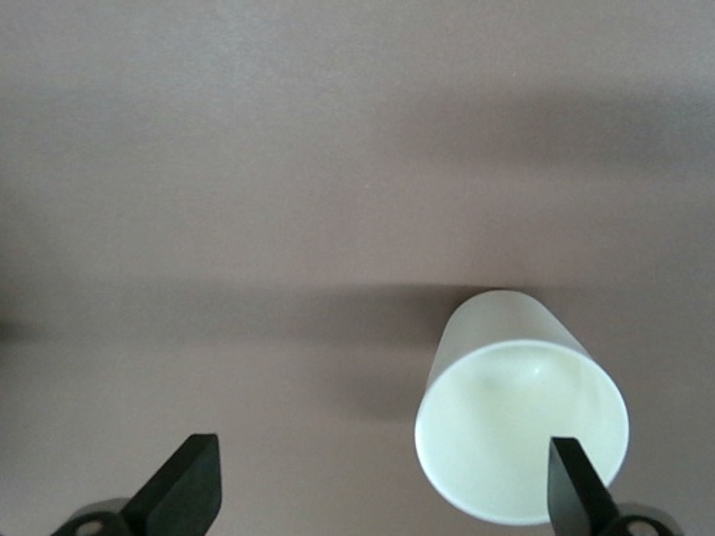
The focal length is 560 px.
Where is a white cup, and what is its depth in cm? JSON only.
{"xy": [515, 382], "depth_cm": 28.1}
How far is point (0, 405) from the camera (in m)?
0.297
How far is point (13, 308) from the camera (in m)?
0.281
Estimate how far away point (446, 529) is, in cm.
31.5
